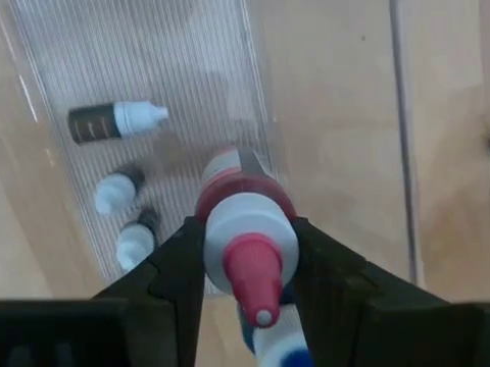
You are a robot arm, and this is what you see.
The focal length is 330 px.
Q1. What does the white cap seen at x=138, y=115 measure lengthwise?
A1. about 2.7 centimetres

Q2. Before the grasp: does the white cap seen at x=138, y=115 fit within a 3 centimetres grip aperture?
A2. yes

